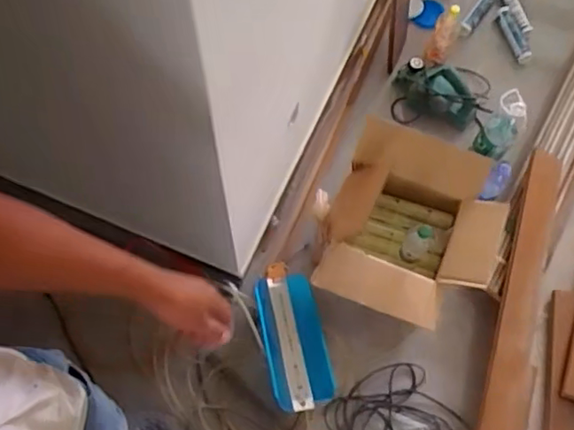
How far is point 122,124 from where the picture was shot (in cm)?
112.6

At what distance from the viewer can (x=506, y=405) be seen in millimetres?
1444

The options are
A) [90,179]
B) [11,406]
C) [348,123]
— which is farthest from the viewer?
[348,123]

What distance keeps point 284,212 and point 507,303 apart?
659mm

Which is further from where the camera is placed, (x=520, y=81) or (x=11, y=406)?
(x=520, y=81)

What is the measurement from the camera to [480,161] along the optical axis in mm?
1481

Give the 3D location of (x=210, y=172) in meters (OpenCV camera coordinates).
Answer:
(-0.158, -0.089, 1.180)

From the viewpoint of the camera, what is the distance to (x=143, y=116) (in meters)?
1.103

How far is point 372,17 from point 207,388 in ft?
4.248

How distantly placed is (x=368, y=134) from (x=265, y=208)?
34.5 cm

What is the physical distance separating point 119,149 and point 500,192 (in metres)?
1.042

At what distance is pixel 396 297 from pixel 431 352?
0.892ft

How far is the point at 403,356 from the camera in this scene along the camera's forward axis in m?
1.542

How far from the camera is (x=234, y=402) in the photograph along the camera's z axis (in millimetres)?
1453

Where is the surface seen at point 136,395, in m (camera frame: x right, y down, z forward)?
(-0.374, 0.449, 1.424)

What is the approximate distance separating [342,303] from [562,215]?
2.239 ft

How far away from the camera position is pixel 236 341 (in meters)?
1.518

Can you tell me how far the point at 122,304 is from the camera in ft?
4.875

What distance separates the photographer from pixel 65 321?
147.0cm

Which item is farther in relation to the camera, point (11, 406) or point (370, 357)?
point (370, 357)

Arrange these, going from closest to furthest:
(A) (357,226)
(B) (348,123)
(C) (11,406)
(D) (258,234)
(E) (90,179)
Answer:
(C) (11,406)
(E) (90,179)
(A) (357,226)
(D) (258,234)
(B) (348,123)

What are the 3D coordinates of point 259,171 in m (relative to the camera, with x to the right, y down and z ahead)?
(-0.073, -0.115, 1.499)

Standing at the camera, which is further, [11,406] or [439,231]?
[439,231]
